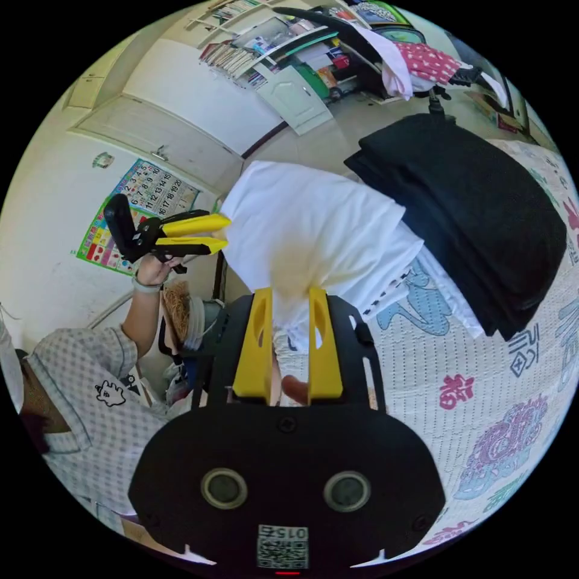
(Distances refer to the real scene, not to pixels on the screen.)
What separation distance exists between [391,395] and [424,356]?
0.053 metres

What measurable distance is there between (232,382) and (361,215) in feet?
0.472

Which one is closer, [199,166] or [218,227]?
[218,227]

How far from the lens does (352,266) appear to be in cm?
13.0

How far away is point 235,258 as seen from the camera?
20.5cm

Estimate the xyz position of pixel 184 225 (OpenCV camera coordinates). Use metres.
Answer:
(-0.157, -0.100, 0.210)

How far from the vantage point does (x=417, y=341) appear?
0.139 m

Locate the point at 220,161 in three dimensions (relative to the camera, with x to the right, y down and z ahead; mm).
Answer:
(-812, -1525, 1521)

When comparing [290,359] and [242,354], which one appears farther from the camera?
[290,359]

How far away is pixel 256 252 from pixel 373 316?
0.147m

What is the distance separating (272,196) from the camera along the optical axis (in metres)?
0.178

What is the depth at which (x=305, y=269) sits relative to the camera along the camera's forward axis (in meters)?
0.151

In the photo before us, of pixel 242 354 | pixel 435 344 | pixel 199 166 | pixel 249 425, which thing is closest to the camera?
pixel 249 425

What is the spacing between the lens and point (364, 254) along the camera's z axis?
0.125m

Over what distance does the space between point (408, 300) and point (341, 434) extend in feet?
0.536

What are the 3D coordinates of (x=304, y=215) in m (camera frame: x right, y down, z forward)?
(0.014, -0.076, 0.154)

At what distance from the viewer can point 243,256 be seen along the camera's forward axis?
19.6cm

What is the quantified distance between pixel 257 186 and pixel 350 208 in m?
0.129

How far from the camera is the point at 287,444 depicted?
39 mm

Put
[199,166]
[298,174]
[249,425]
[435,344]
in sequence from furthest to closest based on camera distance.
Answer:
[199,166]
[298,174]
[435,344]
[249,425]

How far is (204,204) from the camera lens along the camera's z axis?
1.312 meters

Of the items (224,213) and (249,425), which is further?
(224,213)

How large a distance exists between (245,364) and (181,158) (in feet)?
6.476
